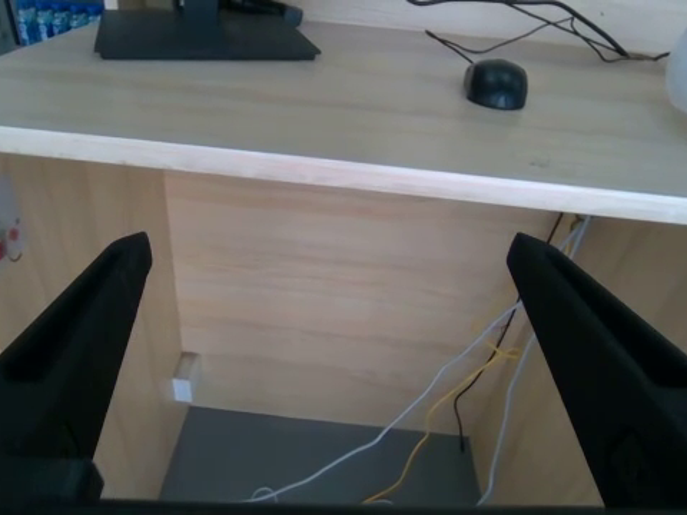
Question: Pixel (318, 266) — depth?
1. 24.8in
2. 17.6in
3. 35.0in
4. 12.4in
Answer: 3

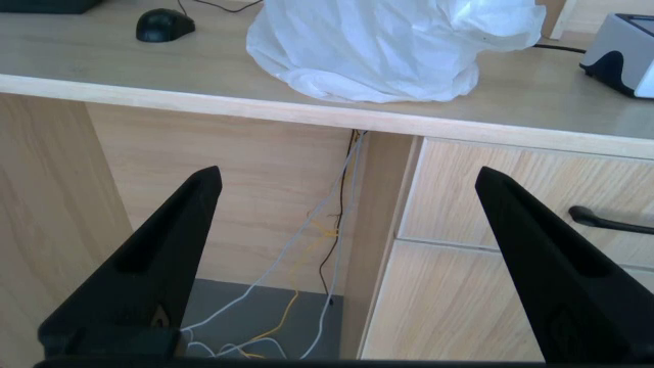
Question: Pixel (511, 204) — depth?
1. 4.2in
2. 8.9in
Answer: 1

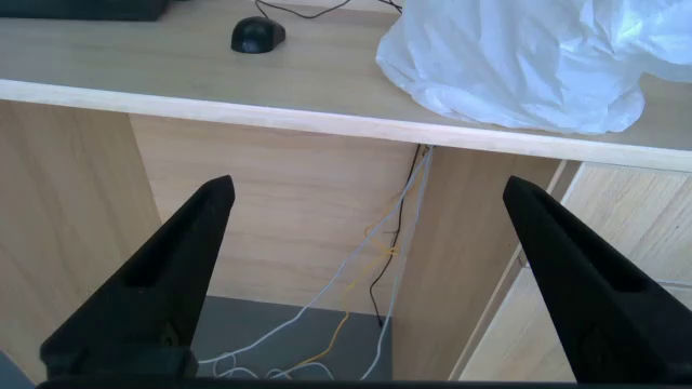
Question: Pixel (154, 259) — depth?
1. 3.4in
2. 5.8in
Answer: 1

